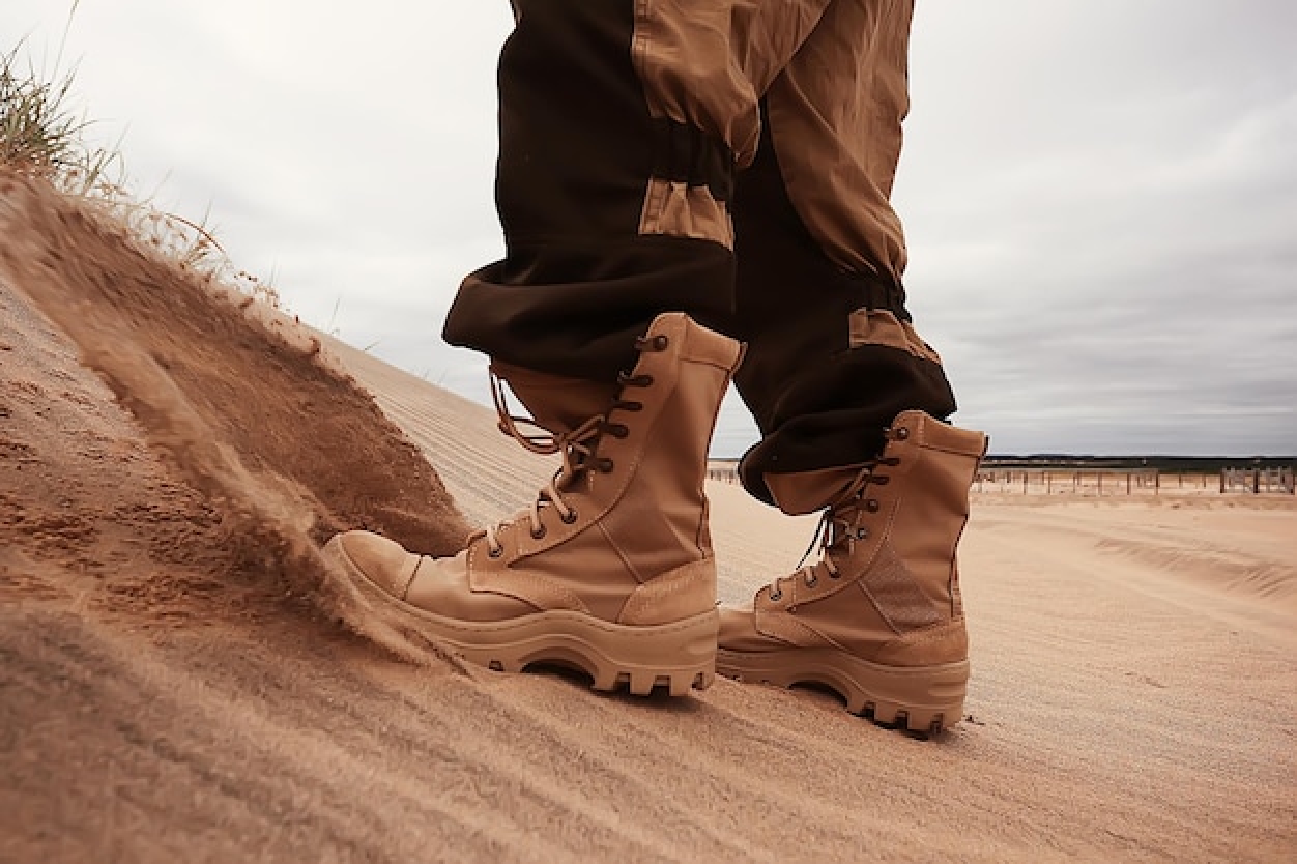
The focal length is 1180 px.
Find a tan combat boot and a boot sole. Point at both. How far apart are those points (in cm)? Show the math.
Tan combat boot: pixel (587, 533), depth ≈ 89.2 cm
Boot sole: pixel (558, 641), depth ≈ 86.9 cm
Difference across the image ≈ 8.0 cm
Depth difference = 89.2 − 86.9 = 2.3 cm
Distance = √(difference across the image² + depth difference²) = √(8.0² + 2.3²) = 8.3 cm
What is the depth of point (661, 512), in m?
0.896
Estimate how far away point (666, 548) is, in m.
0.900
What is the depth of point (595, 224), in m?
0.873
